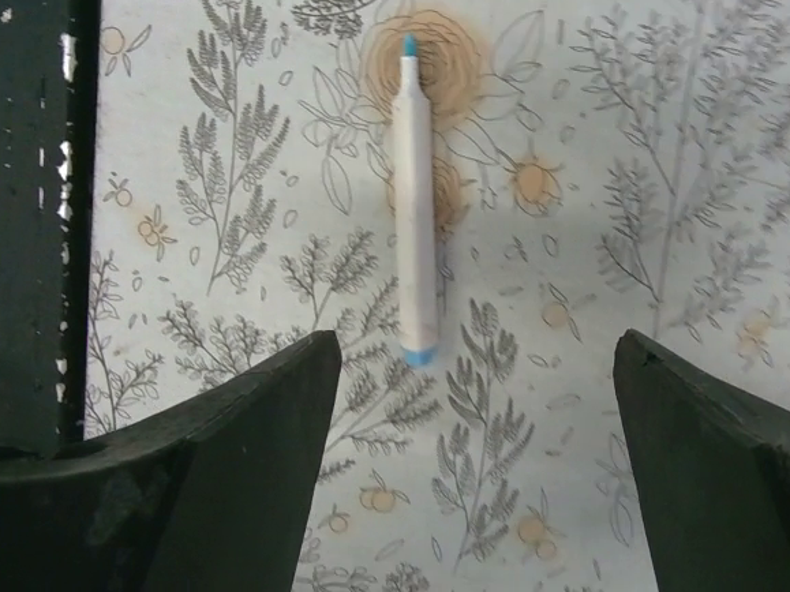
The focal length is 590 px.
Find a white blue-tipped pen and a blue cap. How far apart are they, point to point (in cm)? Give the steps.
White blue-tipped pen: pixel (412, 107), depth ≈ 19.4 cm
Blue cap: pixel (416, 359), depth ≈ 20.8 cm
Difference across the image ≈ 8.5 cm
Depth difference = 20.8 - 19.4 = 1.4 cm
Straight-line distance = √(difference across the image² + depth difference²) = √(8.5² + 1.4²) = 8.6 cm
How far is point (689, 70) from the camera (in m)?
0.204
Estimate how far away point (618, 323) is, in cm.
22.0
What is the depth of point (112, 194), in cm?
20.4
